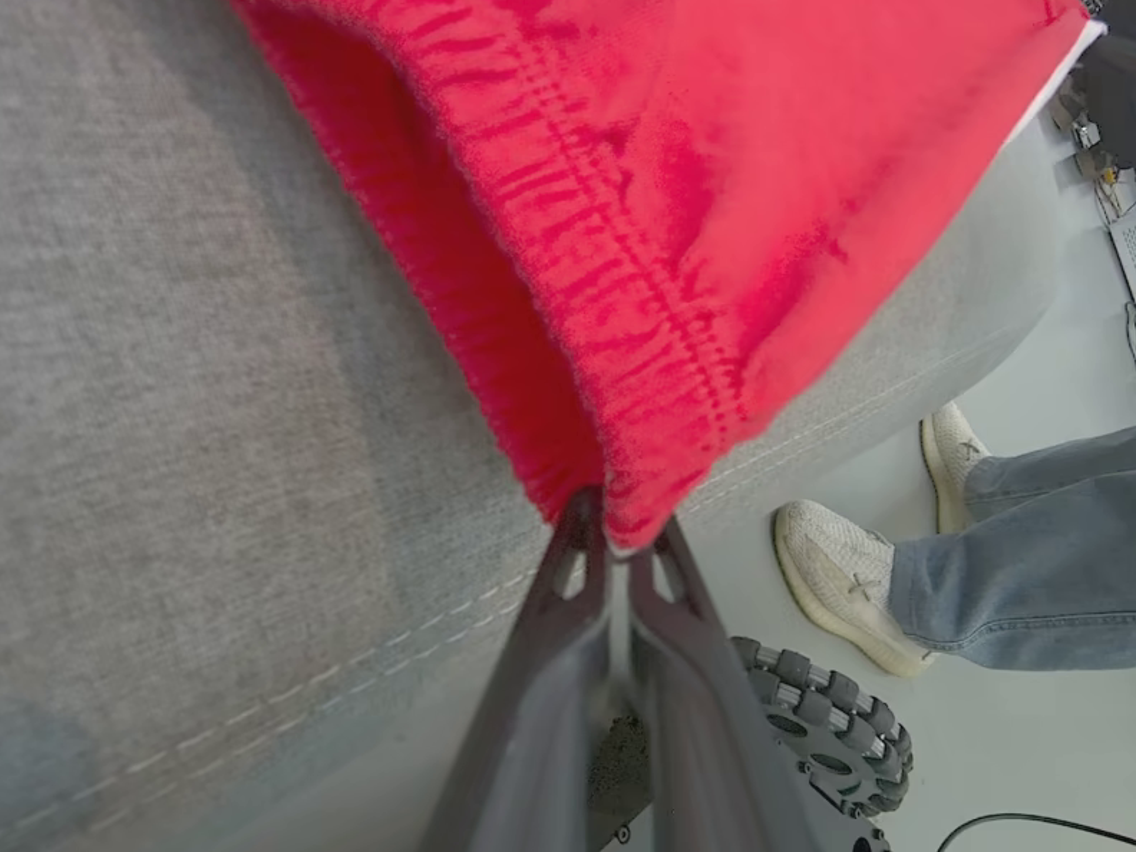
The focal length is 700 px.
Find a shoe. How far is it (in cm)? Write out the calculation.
Position in the image: (829, 552)
Edges: (825, 628), (884, 540)
Size in the image = √((884 − 825)² + (628 − 540)²) = 106 px
True size ≈ 10.9 cm
Distance = focal length × true size / size in the image = 700 × 10.9 / 106 = 72.0 cm
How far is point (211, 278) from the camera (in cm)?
9.2
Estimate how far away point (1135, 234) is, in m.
2.227
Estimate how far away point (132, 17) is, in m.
0.086
